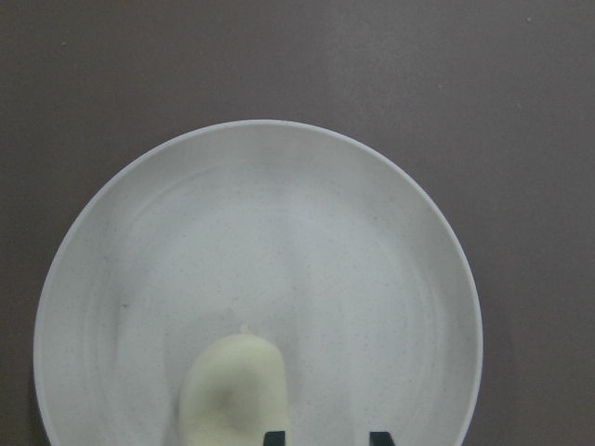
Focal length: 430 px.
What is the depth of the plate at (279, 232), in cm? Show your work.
Physical span ≈ 20.7 cm
Edges: (45, 282), (474, 282)
Span in the image = 474 − 45 = 429 px
Depth = focal length × physical span / span in the image = 430 × 20.7 / 429 = 20.7 cm
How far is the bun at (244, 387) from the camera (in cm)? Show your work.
Physical span ≈ 5.0 cm
Edges: (182, 387), (286, 387)
Span in the image = 286 − 182 = 104 px
Depth = focal length × physical span / span in the image = 430 × 5.0 / 104 = 20.7 cm
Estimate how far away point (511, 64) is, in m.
0.275
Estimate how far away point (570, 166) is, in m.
0.260
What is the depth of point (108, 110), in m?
0.238
